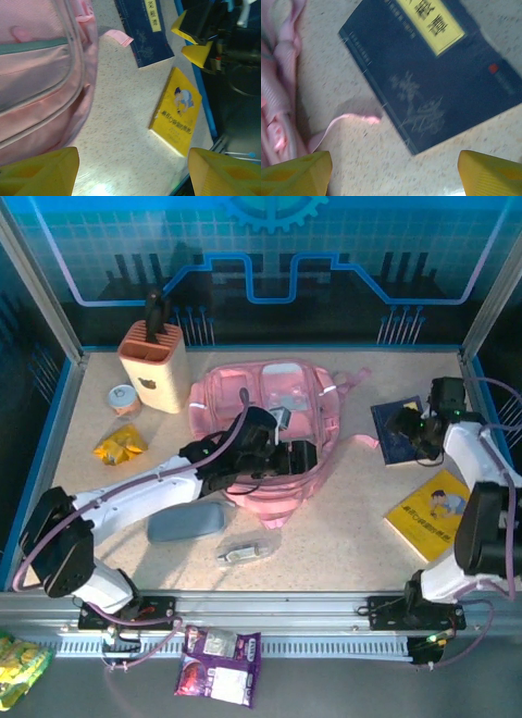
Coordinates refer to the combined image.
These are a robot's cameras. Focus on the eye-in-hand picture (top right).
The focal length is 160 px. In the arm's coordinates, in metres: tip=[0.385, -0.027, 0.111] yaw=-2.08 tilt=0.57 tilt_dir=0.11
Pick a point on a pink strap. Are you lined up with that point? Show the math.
Pink strap: at (371, 119)
Spot straight below the gripper: (422, 130)
Offset right in the image ~ -0.068 m
Offset up in the image ~ 0.009 m
Image right, in the arm's axes = (cos(yaw), sin(yaw)) = (cos(-2.08), sin(-2.08)) = (-0.487, -0.873)
Image up, in the arm's axes = (-sin(yaw), cos(yaw)) = (0.873, -0.487)
Move = offset right * image right + offset up * image up = -0.068 * (-0.487, -0.873) + 0.009 * (0.873, -0.487) = (0.041, 0.055) m
Target = tip + move = (0.385, -0.027) + (0.041, 0.055) = (0.426, 0.028) m
Length of the move = sqrt(0.041**2 + 0.055**2) = 0.069 m
Lined up (within 0.02 m)? 0.069 >= 0.02, so no
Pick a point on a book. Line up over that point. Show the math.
Book: at (436, 69)
Spot straight below the gripper: (422, 130)
Offset right in the image ~ 0.017 m
Offset up in the image ~ 0.064 m
Image right, in the arm's axes = (cos(yaw), sin(yaw)) = (cos(-2.08), sin(-2.08)) = (-0.487, -0.873)
Image up, in the arm's axes = (-sin(yaw), cos(yaw)) = (0.873, -0.487)
Move = offset right * image right + offset up * image up = 0.017 * (-0.487, -0.873) + 0.064 * (0.873, -0.487) = (0.048, -0.046) m
Target = tip + move = (0.385, -0.027) + (0.048, -0.046) = (0.433, -0.073) m
Length of the move = sqrt(0.048**2 + (-0.046)**2) = 0.066 m
Already lined up (within 0.02 m)? 0.066 >= 0.02, so no
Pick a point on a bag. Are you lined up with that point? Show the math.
Bag: at (277, 81)
Spot straight below the gripper: (422, 130)
Offset right in the image ~ -0.192 m
Offset up in the image ~ 0.060 m
Image right, in the arm's axes = (cos(yaw), sin(yaw)) = (cos(-2.08), sin(-2.08)) = (-0.487, -0.873)
Image up, in the arm's axes = (-sin(yaw), cos(yaw)) = (0.873, -0.487)
Move = offset right * image right + offset up * image up = -0.192 * (-0.487, -0.873) + 0.060 * (0.873, -0.487) = (0.146, 0.138) m
Target = tip + move = (0.385, -0.027) + (0.146, 0.138) = (0.531, 0.111) m
Length of the move = sqrt(0.146**2 + 0.138**2) = 0.201 m
Lined up (within 0.02 m)? 0.201 >= 0.02, so no
